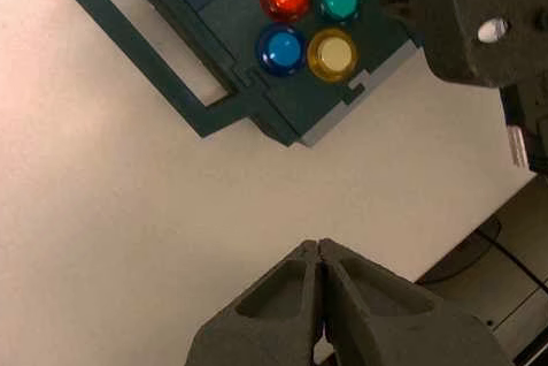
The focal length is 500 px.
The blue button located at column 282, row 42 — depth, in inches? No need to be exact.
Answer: Approx. 12 in.
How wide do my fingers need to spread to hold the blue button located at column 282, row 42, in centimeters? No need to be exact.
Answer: Approx. 3 cm.
